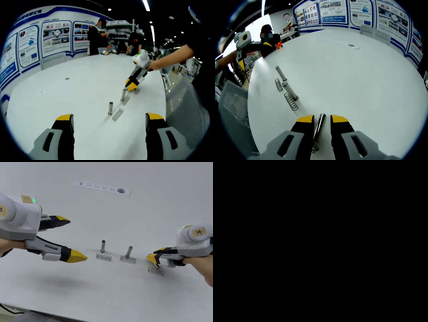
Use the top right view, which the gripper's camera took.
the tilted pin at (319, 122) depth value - 11.1 centimetres
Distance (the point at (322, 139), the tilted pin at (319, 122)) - 3.4 centimetres
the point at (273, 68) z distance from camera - 27.4 centimetres
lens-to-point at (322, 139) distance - 9.7 centimetres
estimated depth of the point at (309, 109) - 14.0 centimetres
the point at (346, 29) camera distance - 167.8 centimetres
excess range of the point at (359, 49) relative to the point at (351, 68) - 9.9 centimetres
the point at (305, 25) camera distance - 279.6 centimetres
